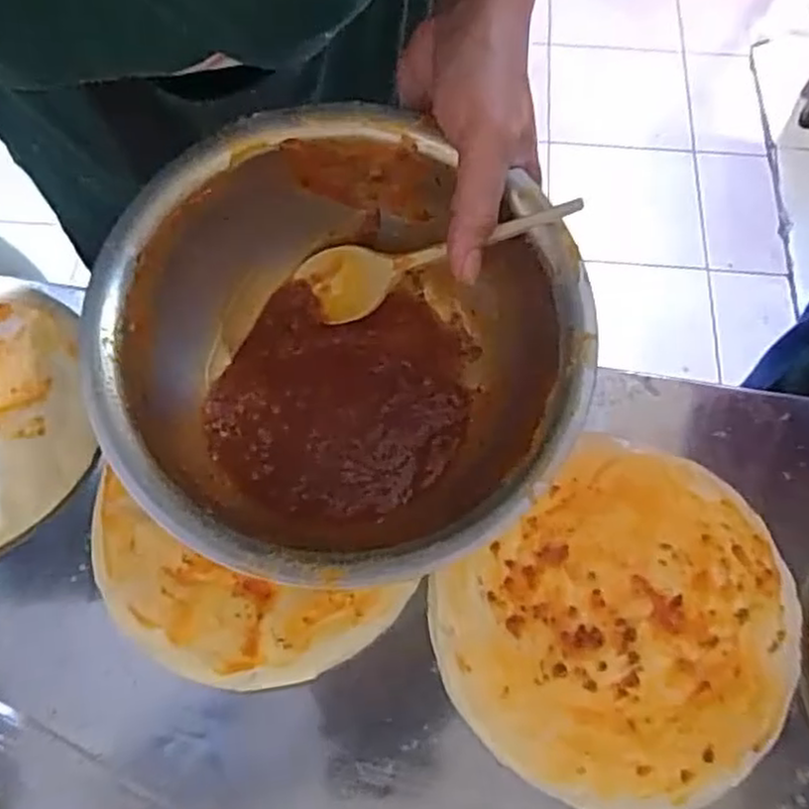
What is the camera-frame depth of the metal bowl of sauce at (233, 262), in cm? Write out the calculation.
Edge pixels: (82, 343), (596, 343)
Real span parallel to the image plane ≈ 22.1 cm
Apparent span = 596 - 82 = 514 px
Focal length ≈ 720 px
Depth = focal length · real span / apparent span = 720 · 22.1 / 514 = 31.0 cm
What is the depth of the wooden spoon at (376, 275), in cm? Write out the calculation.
Edge pixels: (325, 324), (580, 198)
Real span parallel to the image plane ≈ 12.9 cm
Apparent span = √((580 - 325)² + (324 - 198)²) = 284 px
Depth = focal length · real span / apparent span = 720 · 12.9 / 284 = 32.7 cm
